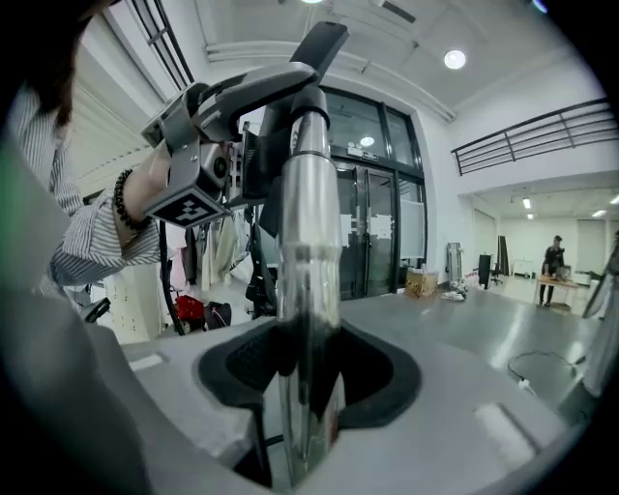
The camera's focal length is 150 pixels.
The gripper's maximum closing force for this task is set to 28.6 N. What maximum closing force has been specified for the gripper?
28.6 N
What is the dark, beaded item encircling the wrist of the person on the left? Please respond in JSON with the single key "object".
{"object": "bracelet"}
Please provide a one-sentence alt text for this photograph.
A wide-angle view of a bright indoor workspace shows a shiny metallic object in front of the camera, a person in striped sleeves holding a device on the left, and another person standing in the background.
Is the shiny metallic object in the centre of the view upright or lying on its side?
The shiny metallic object is upright.
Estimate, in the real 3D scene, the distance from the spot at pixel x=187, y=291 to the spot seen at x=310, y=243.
2.22 meters
